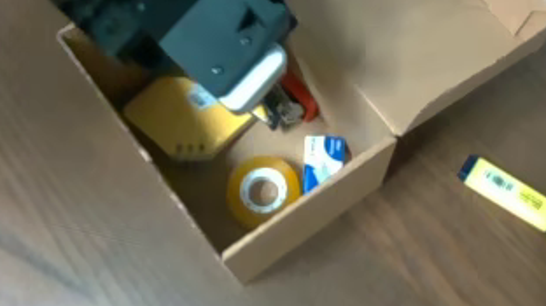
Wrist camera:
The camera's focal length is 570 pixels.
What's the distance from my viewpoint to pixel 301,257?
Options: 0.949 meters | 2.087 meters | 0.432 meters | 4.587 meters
0.432 meters
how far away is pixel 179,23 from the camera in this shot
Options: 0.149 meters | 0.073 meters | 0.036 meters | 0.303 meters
0.303 meters
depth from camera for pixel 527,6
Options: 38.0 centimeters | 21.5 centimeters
38.0 centimeters
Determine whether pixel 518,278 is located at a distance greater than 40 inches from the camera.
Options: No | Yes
No
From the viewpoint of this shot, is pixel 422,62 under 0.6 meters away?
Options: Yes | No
Yes
